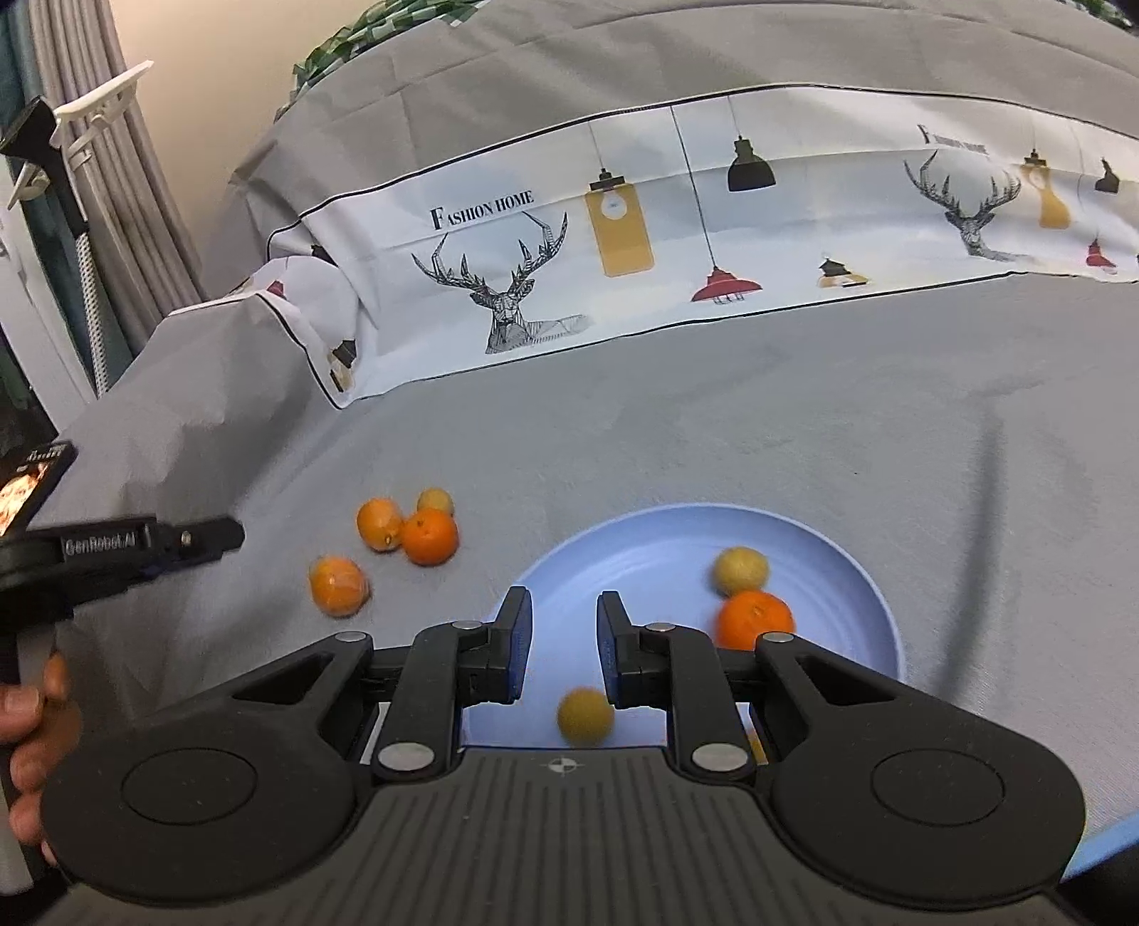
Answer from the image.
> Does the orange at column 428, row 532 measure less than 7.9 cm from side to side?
Yes.
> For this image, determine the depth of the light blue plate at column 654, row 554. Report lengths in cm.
29.4 cm.
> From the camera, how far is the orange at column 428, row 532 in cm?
33.6 cm.
